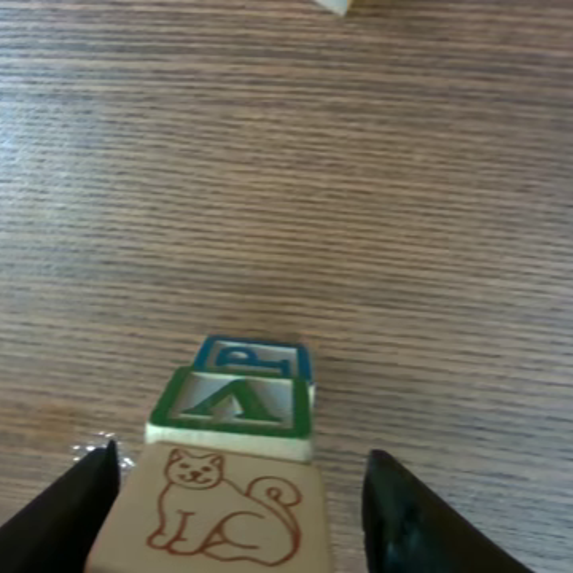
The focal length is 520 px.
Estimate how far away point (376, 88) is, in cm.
13.1
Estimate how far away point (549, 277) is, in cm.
13.6
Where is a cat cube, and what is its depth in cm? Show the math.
Pixel: (218, 510)
Edges: (112, 508), (323, 508)
Apparent size = 323 − 112 = 211 px
Real size ≈ 3.1 cm
Depth = focal length × real size / apparent size = 520 × 3.1 / 211 = 7.6 cm
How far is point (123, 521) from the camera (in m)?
0.072
